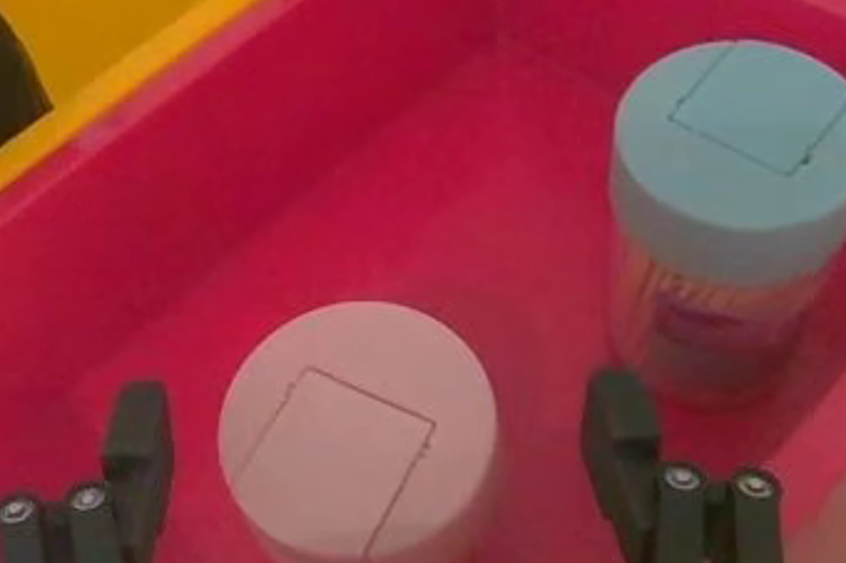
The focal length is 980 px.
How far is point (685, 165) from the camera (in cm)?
18.8
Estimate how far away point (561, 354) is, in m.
0.259
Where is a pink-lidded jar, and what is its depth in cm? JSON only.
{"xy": [359, 459], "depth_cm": 16.4}
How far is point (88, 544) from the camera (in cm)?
12.7
